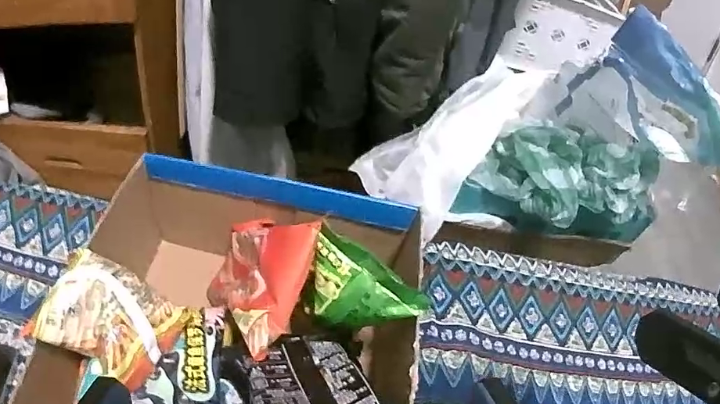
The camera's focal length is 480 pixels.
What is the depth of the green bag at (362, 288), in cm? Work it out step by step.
Physical size: about 5.1 cm
Endpoints: (340, 327), (380, 259)
Apparent size = sqrt((380 - 340)^2 + (327 - 259)^2) = 79 px
Depth = focal length * physical size / apparent size = 480 * 5.1 / 79 = 31.0 cm
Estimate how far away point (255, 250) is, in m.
0.324
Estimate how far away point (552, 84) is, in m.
0.624
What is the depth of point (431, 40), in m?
0.498
